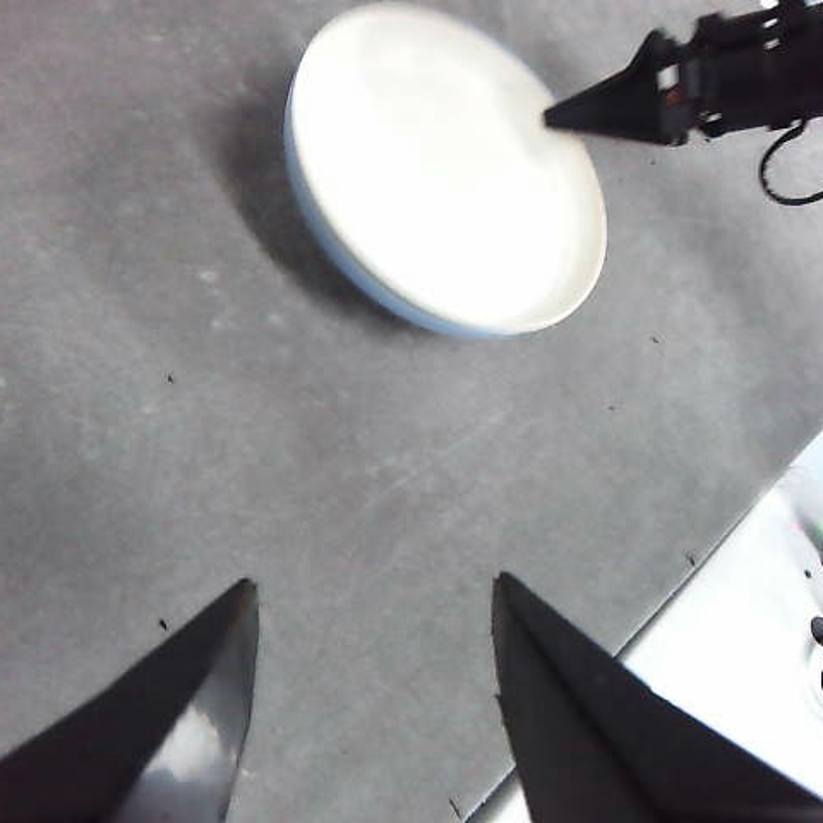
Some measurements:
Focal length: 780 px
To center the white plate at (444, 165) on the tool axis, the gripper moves 0.040 meters right and 0.045 meters up.
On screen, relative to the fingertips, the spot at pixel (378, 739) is lower.
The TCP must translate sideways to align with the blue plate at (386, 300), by 0.004 meters right.
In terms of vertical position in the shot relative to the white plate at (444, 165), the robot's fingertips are further down.
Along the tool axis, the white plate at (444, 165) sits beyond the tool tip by 0.402 meters.
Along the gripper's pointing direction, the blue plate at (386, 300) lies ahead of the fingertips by 0.317 meters.
